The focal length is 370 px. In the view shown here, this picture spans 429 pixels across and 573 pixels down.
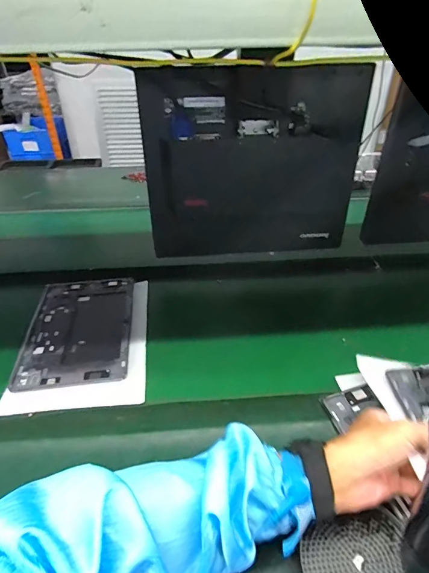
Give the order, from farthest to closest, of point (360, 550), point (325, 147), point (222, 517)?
1. point (325, 147)
2. point (360, 550)
3. point (222, 517)

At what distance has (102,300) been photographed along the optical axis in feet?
2.285

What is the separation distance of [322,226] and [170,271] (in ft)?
1.037

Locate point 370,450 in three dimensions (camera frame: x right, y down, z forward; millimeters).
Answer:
(136, 143, 320)

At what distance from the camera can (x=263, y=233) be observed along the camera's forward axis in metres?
0.692

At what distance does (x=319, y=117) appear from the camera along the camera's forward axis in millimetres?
596

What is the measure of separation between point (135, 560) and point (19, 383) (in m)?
0.373

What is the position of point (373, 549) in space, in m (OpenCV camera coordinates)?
(0.157, 0.259, 0.362)

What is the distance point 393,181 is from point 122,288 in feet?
1.791

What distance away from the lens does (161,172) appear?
62.3 cm

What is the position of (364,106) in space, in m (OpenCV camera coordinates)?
(0.242, -0.290, 0.591)

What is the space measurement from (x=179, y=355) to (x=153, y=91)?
405 millimetres

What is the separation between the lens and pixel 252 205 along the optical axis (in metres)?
0.657

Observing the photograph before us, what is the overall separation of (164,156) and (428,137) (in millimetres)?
384

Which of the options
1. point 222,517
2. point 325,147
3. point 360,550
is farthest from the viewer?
point 325,147

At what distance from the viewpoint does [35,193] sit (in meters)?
1.139

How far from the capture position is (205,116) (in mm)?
588

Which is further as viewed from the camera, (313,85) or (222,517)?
(313,85)

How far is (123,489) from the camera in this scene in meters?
0.271

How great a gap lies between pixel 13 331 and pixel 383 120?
0.719m

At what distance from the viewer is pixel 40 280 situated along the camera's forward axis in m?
0.740

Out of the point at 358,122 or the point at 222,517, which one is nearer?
the point at 222,517

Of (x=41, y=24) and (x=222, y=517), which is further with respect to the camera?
(x=222, y=517)
